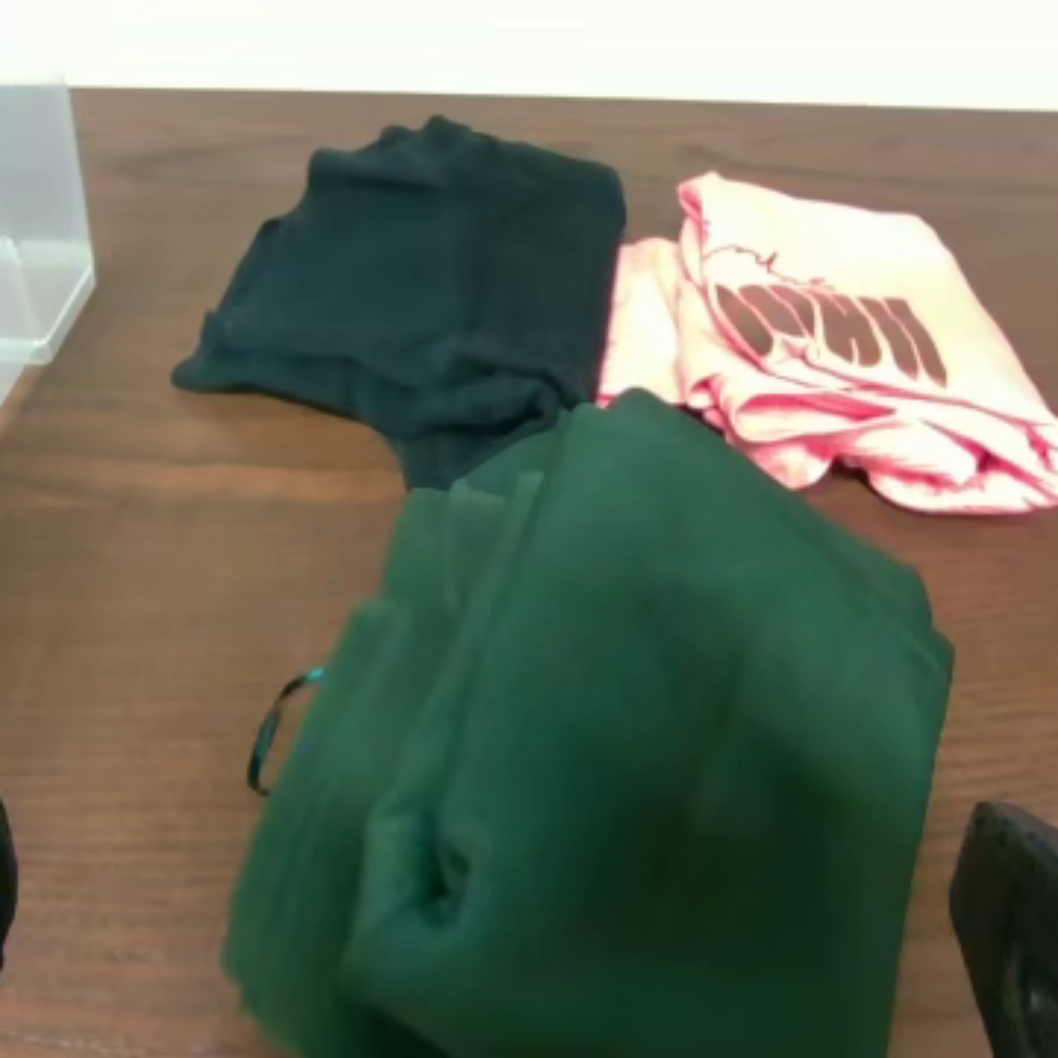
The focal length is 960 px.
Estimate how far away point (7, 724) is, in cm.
25.6
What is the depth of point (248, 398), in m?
0.356
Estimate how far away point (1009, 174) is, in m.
0.516
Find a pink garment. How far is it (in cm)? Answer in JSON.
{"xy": [800, 324], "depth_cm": 32.2}
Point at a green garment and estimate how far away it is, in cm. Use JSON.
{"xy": [580, 865], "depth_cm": 16.9}
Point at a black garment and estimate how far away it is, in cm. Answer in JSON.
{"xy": [409, 312], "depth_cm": 36.4}
